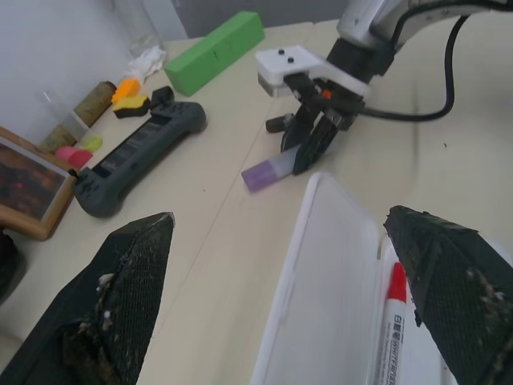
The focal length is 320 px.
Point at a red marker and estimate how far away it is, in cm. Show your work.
Location: (393, 332)
Edges: (383, 323), (403, 325)
Size in the image = sqrt((403 - 383)^2 + (325 - 323)^2) = 20 px
Real size: about 1.5 cm
Distance from the camera = focal length * real size / size in the image = 320 * 1.5 / 20 = 24.0 cm
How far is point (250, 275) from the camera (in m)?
0.337
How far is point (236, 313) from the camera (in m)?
0.315
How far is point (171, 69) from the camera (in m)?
0.624
